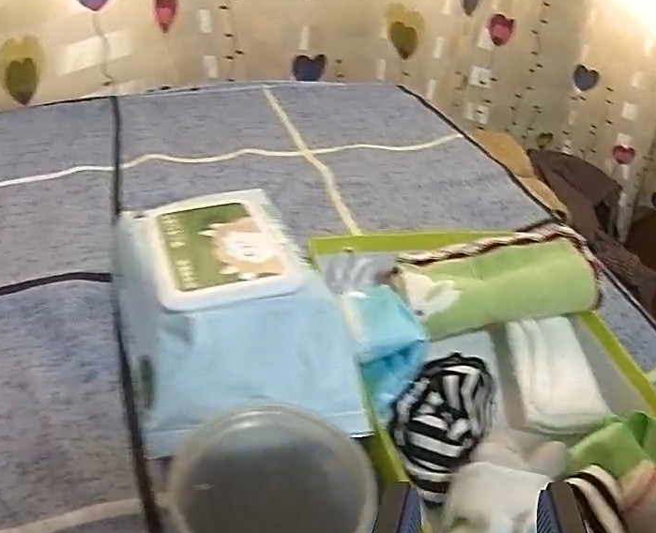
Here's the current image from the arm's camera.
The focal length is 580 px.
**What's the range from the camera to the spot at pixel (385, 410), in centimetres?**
25.8 cm.

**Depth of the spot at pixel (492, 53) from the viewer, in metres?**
0.797 m.

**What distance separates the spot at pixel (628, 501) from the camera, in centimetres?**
19.2 cm.

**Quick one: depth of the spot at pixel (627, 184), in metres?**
0.956 m.

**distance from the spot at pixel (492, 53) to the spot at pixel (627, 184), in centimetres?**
38.4 cm.

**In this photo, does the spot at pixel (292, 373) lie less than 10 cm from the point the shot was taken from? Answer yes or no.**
No.

